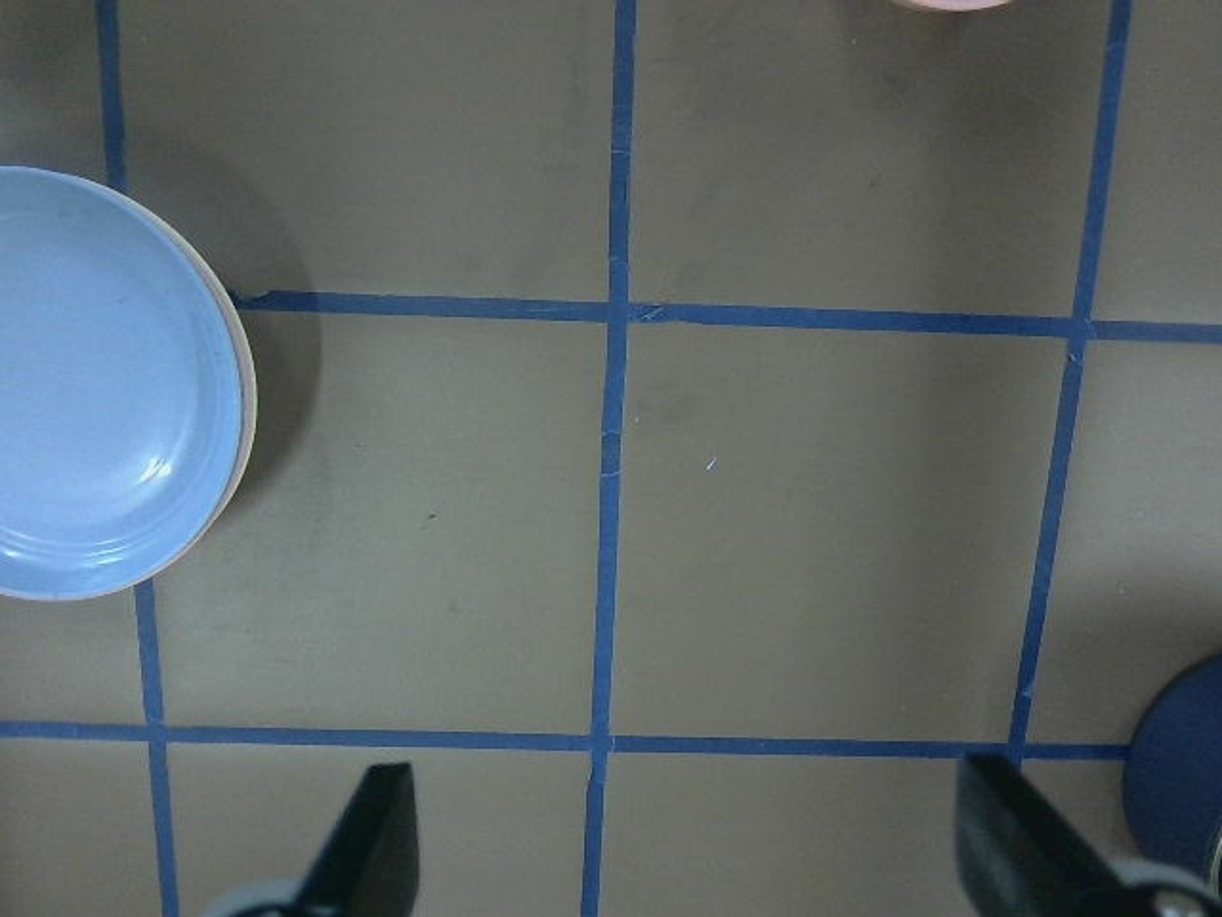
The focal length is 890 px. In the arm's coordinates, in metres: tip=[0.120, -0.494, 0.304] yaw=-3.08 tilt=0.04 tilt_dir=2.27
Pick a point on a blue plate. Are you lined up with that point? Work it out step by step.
Blue plate: at (96, 383)
Where the gripper would land: (624, 484)
Offset right in the image ≈ -0.265 m
Offset up in the image ≈ 0.060 m
Image right, in the arm's axes = (cos(yaw), sin(yaw)) = (cos(-3.08), sin(-3.08)) = (-0.998, -0.062)
Image up, in the arm's axes = (-sin(yaw), cos(yaw)) = (0.062, -0.998)
Move = offset right × image right + offset up × image up = -0.265 × (-0.998, -0.062) + 0.060 × (0.062, -0.998) = (0.268, -0.043) m
Goal = tip + move = (0.120, -0.494) + (0.268, -0.043) = (0.388, -0.537) m
Distance to move = √(0.268² + (-0.043)²) = 0.271 m
Lined up (within 0.02 m)? 0.271 ≥ 0.02, so no
